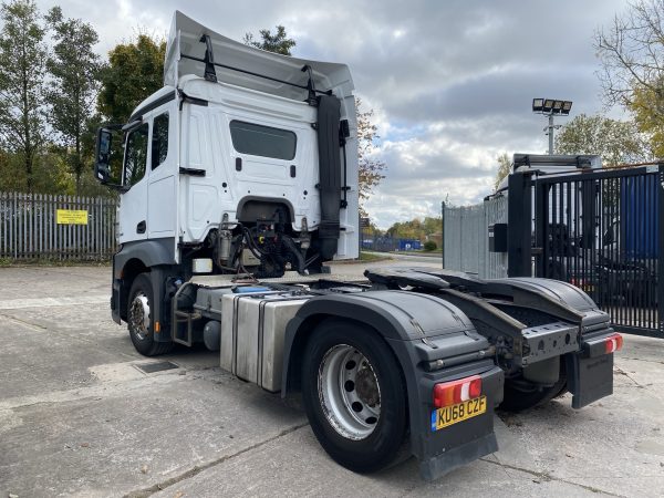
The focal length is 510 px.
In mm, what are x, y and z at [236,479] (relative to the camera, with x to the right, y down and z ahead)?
(-570, 1375, 3057)

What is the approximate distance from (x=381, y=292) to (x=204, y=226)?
112 inches

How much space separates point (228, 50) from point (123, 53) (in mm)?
16714

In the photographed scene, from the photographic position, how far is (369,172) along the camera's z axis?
2536cm

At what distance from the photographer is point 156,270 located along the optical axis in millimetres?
5680

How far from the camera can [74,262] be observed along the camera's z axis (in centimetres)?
1772

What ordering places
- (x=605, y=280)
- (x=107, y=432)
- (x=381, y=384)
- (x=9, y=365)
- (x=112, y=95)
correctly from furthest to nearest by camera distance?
(x=112, y=95), (x=605, y=280), (x=9, y=365), (x=107, y=432), (x=381, y=384)

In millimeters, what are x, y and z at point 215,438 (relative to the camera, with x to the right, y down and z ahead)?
(-835, 1358, 3670)

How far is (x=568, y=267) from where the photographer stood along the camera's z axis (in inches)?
269

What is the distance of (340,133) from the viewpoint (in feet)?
21.5

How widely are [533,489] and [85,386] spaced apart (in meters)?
4.00

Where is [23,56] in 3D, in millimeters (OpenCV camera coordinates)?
(-12015, -7485, 20000)

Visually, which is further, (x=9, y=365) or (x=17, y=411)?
(x=9, y=365)

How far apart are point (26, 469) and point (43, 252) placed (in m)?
16.0

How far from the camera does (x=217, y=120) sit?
18.3 ft

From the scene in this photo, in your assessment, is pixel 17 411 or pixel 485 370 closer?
pixel 485 370

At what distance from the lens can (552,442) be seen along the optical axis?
12.1ft

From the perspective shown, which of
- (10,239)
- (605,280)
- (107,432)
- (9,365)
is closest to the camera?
(107,432)

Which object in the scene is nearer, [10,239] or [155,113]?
[155,113]

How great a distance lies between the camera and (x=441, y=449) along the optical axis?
2.67 m

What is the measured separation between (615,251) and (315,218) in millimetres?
3832

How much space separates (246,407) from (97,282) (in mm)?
10734

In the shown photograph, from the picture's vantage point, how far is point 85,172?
21.9m
